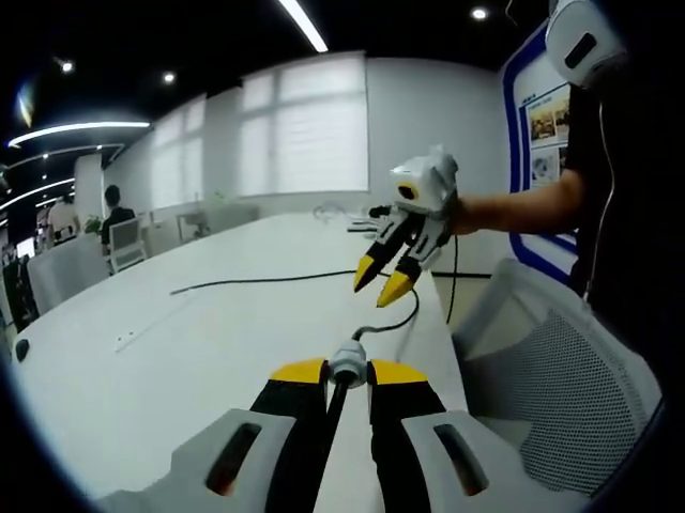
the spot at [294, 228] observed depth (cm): 134
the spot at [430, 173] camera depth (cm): 23
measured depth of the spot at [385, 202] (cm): 244
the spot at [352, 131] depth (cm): 228
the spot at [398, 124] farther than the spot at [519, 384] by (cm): 196
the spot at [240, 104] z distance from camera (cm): 237
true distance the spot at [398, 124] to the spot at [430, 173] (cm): 241
